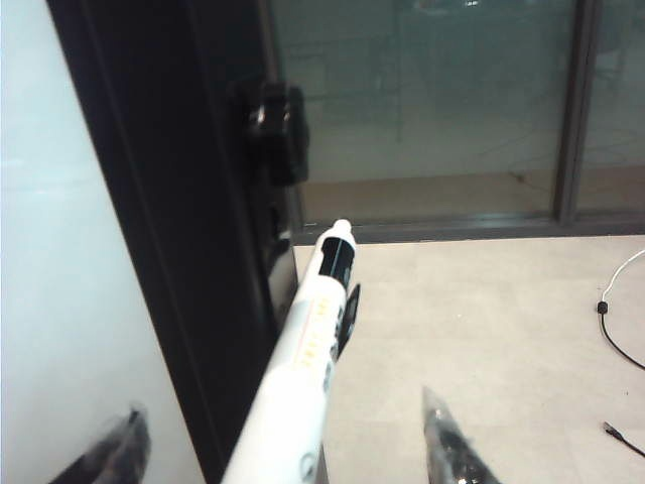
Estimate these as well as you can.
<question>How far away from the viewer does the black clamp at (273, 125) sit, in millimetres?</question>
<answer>That's 93 millimetres.</answer>
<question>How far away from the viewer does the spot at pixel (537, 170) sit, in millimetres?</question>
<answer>That's 1673 millimetres.</answer>
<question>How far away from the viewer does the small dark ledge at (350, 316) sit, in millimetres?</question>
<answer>That's 124 millimetres.</answer>
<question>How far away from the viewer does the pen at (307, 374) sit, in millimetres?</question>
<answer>That's 96 millimetres.</answer>
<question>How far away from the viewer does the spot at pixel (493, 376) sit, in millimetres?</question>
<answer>That's 1182 millimetres.</answer>
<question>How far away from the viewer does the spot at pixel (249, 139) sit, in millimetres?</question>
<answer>That's 92 millimetres.</answer>
